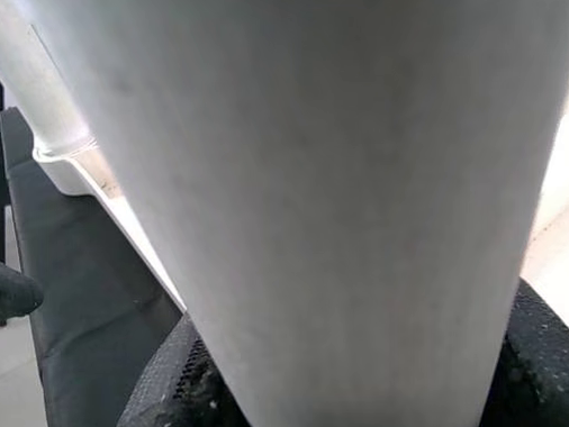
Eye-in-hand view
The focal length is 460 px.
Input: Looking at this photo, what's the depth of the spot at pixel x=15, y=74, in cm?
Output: About 35.0 centimetres.
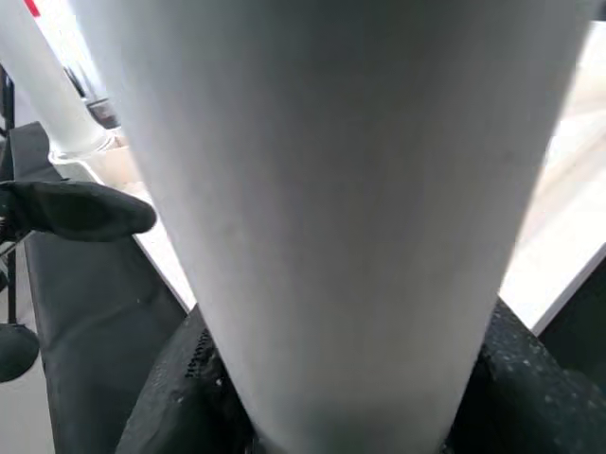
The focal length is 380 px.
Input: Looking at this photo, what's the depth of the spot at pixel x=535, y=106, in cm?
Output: About 3.9 centimetres.
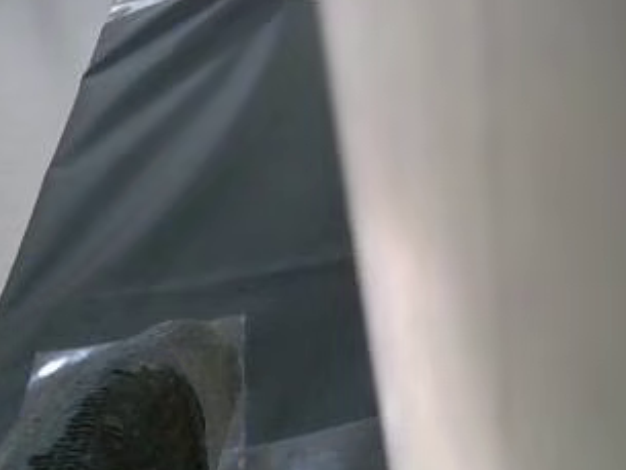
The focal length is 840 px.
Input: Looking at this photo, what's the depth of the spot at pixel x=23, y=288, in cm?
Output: About 31.5 centimetres.
